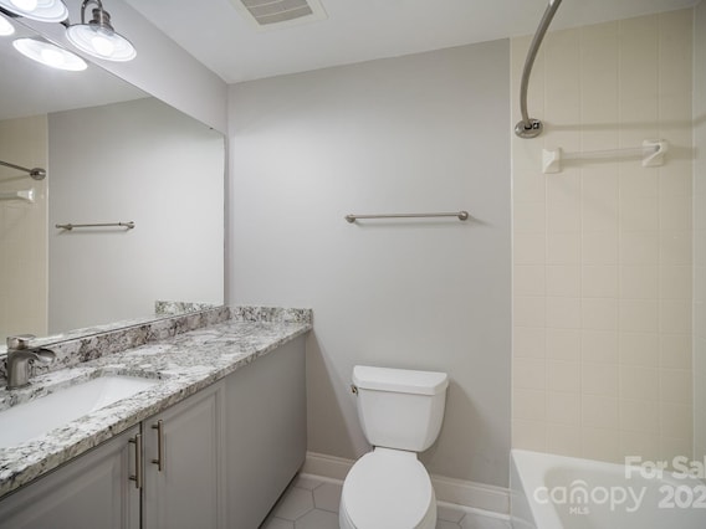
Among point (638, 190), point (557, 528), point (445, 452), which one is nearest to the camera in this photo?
point (557, 528)

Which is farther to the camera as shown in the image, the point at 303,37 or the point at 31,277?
the point at 303,37

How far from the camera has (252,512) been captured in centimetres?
134

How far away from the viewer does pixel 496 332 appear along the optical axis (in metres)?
1.55

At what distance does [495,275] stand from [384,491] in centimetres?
103

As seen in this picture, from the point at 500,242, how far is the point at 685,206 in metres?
0.73

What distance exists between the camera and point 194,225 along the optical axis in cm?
178

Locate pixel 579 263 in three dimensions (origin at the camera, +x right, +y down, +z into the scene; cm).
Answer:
(103, 0, 144)

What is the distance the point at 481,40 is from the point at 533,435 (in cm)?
190

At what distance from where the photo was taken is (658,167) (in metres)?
1.35

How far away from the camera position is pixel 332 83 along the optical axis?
5.80 feet

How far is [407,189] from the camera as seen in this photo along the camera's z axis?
166 cm

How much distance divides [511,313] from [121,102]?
2.01 m

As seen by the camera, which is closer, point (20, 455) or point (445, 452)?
point (20, 455)

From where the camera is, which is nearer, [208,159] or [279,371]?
[279,371]

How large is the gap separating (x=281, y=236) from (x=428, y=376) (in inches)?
42.9

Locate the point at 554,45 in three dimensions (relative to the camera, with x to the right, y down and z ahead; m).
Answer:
(0.93, -1.01, 1.46)

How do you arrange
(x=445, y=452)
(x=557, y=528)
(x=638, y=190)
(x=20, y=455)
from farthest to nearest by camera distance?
(x=445, y=452)
(x=638, y=190)
(x=557, y=528)
(x=20, y=455)

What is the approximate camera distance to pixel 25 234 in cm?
111

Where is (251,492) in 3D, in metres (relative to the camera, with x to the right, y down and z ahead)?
(-0.42, 0.95, 1.34)

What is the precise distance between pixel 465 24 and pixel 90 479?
2062 mm

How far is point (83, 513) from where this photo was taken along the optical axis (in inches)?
29.0

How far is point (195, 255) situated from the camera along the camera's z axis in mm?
1783
